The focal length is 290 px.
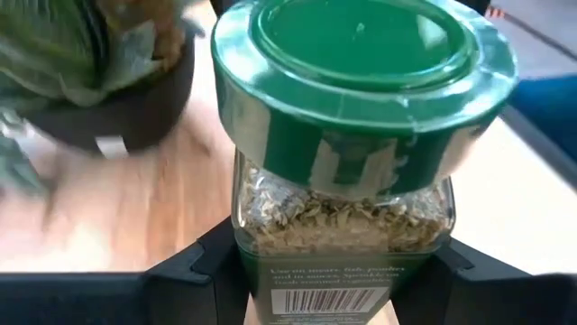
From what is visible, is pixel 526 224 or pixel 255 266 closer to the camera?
pixel 255 266

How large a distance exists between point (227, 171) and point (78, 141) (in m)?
0.078

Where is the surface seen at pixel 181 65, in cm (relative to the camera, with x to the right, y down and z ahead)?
(-5.8, -5.2, 15.3)

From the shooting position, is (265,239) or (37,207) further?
(37,207)

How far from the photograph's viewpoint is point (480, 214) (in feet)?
0.525

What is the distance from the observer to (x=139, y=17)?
12.4 cm

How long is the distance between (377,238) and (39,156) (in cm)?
20.6

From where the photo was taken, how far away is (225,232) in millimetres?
77

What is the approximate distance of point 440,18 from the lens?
5.9 centimetres

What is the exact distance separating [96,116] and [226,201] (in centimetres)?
7.6

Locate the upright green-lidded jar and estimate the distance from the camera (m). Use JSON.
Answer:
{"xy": [347, 154], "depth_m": 0.047}

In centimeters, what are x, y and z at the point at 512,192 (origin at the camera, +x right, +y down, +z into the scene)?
(13.1, 1.6, 17.1)

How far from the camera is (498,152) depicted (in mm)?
192

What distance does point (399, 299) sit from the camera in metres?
0.081

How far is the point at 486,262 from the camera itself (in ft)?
0.202

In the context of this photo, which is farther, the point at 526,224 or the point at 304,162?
the point at 526,224

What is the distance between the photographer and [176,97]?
6.37 inches

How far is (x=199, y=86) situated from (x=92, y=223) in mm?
126
